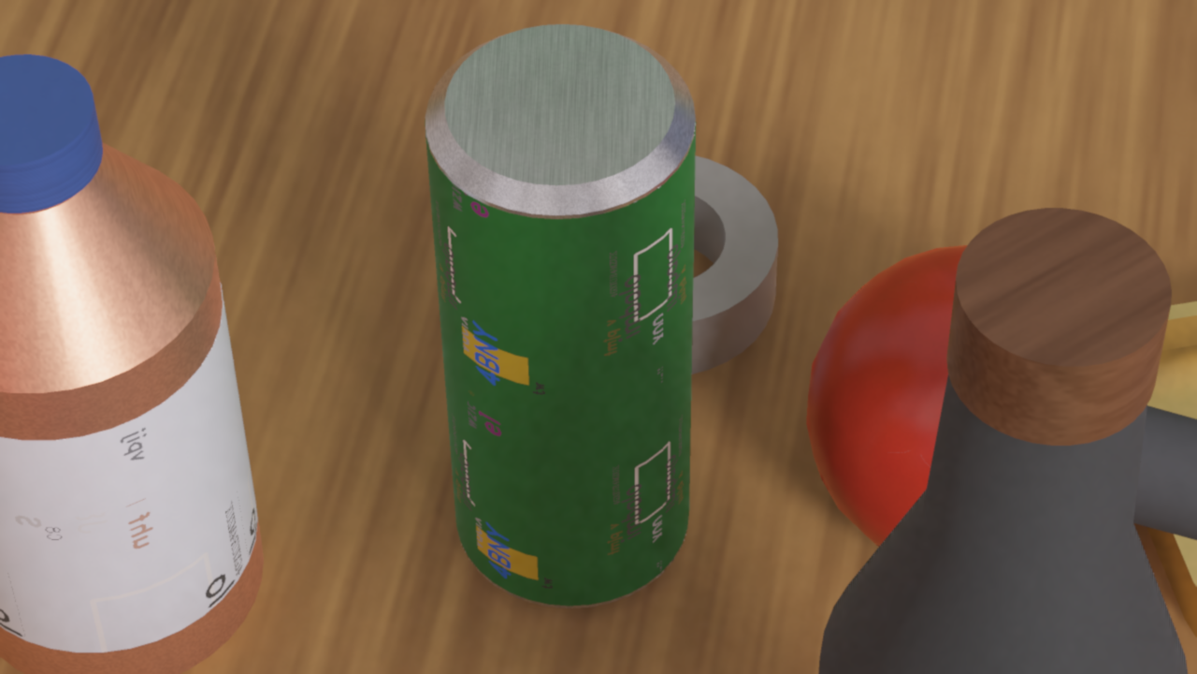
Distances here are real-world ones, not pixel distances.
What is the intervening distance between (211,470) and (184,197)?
0.058m

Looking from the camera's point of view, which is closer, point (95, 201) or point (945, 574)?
point (945, 574)

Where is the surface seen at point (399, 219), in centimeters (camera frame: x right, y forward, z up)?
(-5.0, 74.4, 2.9)

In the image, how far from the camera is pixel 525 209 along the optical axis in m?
0.565

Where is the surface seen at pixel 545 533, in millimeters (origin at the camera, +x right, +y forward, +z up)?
(-11, 639, -42)

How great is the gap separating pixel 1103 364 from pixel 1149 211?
13.63 inches

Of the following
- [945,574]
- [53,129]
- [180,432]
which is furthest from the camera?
[180,432]

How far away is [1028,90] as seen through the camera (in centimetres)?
77.2

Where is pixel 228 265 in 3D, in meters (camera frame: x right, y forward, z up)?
(-0.091, 0.735, 0.018)

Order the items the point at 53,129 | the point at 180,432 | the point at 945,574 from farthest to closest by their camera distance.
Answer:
the point at 180,432 → the point at 53,129 → the point at 945,574

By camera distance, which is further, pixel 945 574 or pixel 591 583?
pixel 591 583

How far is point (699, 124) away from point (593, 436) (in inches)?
6.70

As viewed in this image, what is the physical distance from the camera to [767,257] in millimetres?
708

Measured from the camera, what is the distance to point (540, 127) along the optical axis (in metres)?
0.575

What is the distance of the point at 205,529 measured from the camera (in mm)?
628

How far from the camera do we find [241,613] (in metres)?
0.660

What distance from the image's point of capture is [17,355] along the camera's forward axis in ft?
1.881

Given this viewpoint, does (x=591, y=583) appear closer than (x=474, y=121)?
No

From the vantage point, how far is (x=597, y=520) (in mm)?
637

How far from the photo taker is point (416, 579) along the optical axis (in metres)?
0.670

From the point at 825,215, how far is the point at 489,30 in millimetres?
110

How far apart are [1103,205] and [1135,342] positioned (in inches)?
13.47

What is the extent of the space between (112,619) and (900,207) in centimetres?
23.1
